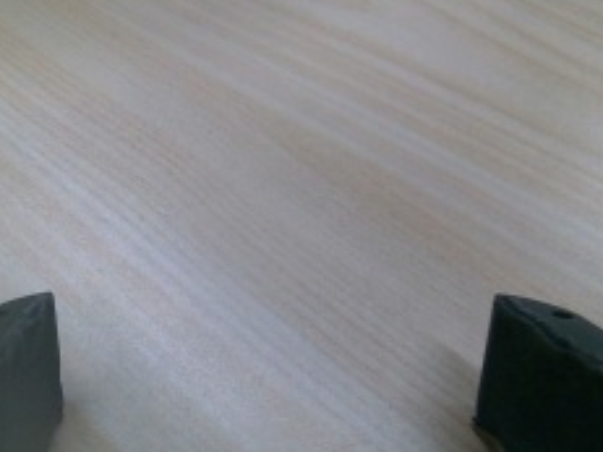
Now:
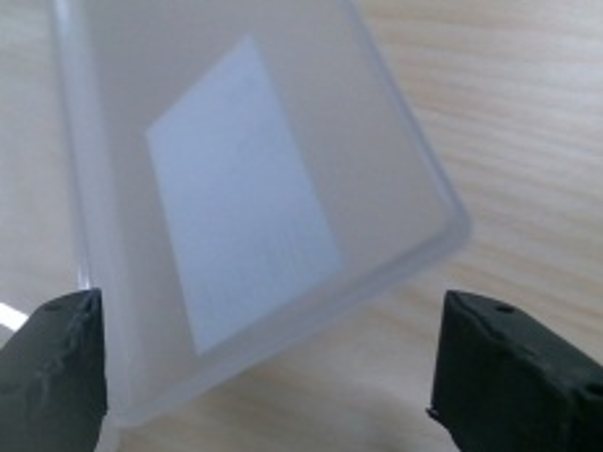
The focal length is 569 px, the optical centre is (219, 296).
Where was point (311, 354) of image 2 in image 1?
[421, 50]
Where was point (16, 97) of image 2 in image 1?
out of view
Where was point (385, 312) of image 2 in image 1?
[493, 39]
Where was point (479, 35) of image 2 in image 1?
out of view
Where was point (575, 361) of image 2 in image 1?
on the gripper
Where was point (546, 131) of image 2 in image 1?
out of view
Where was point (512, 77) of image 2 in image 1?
out of view
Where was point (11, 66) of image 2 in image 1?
out of view
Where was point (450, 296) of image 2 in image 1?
on the gripper
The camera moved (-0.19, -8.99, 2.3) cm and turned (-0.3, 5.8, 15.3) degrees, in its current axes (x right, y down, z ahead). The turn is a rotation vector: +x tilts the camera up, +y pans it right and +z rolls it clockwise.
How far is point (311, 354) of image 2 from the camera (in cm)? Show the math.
In image 1: (421, 50)
Lens distortion: small
Without the rotation = (421, 50) rotated by (0.3, -5.8, -15.3) degrees = (289, 16)
Shift in y = 16 − 354 = -338 px
Pixels from centre = 16 − 296 = -280 px
Depth = (focal length × move down − pixels from centre × move ahead) / shift = (569 × (-8.99) − (-280) × 2.3) / (-338) = (-5115.31 − (-644)) / (-338) = -4471.31 / (-338) = 13.2 cm
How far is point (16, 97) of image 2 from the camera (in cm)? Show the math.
In image 1: out of view, so can't triangulate
Estimated depth ≈ 17.6 cm
